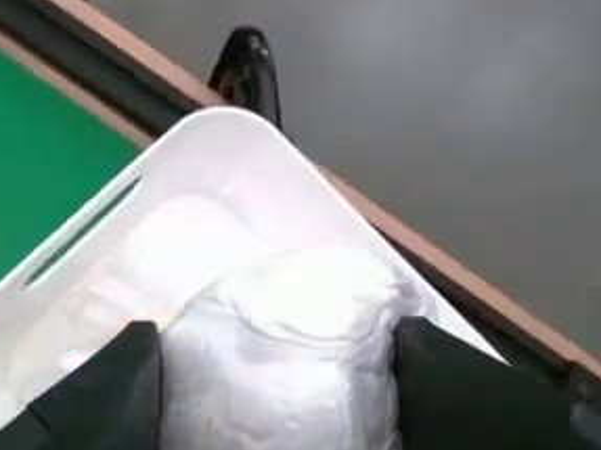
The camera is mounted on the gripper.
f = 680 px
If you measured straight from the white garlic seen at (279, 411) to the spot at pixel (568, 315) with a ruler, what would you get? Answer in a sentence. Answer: The direct distance between the white garlic seen at (279, 411) and the spot at pixel (568, 315) works out to 159.1 cm.
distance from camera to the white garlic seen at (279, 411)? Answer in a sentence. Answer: By my estimate, the white garlic seen at (279, 411) is 9.3 cm from the camera.
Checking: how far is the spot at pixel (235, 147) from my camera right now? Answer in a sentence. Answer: The camera sees the spot at pixel (235, 147) at a depth of 25.7 cm.
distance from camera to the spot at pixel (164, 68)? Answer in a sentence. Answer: Looking through the camera, the spot at pixel (164, 68) is about 31.6 cm away.
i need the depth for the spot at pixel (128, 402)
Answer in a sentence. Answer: The camera sees the spot at pixel (128, 402) at a depth of 7.4 cm.
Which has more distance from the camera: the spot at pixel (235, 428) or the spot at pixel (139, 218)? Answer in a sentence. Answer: In terms of distance to the camera, between the spot at pixel (139, 218) and the spot at pixel (235, 428) the larger belongs to the spot at pixel (139, 218).
